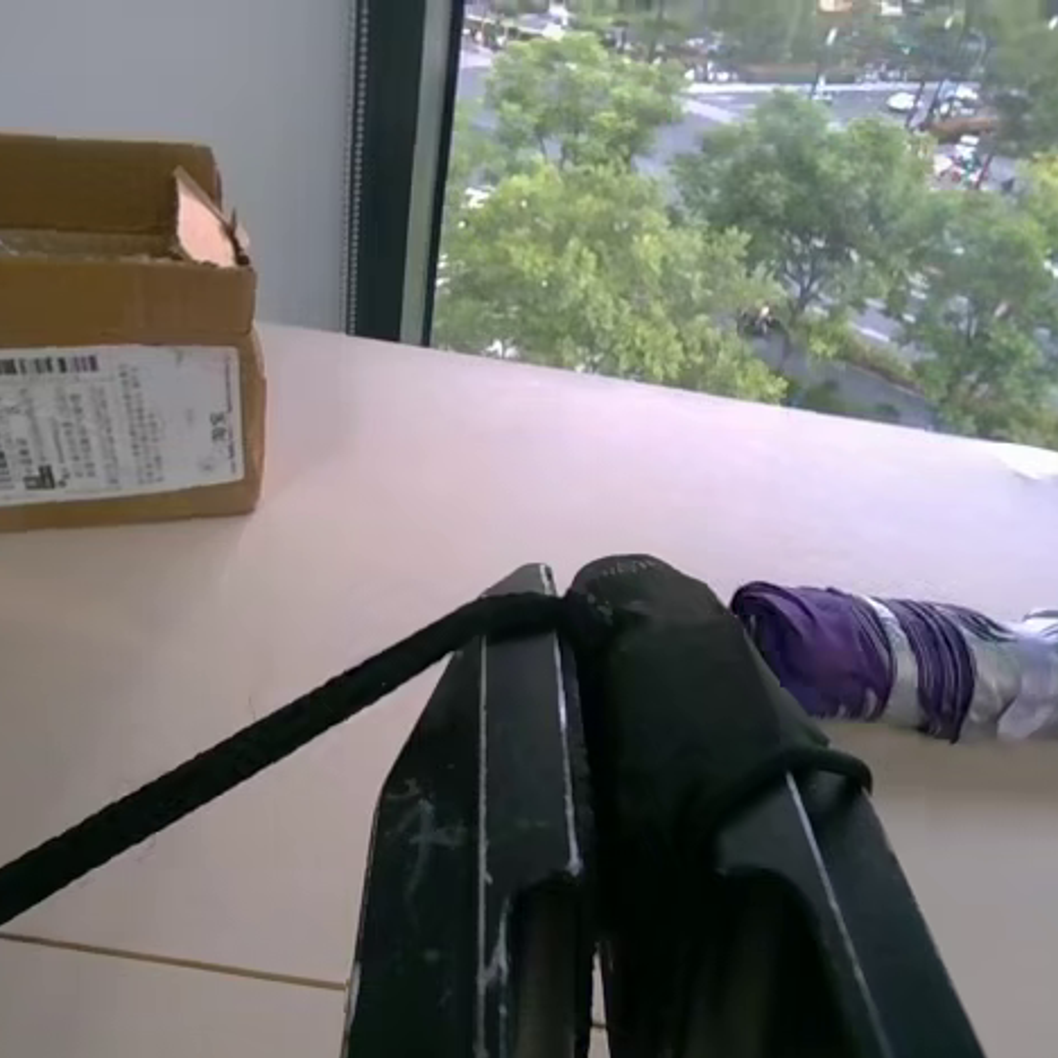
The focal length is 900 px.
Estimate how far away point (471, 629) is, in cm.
7.8
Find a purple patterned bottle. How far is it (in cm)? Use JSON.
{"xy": [989, 665], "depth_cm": 30.5}
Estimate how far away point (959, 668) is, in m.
0.303
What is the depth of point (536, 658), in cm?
7.4
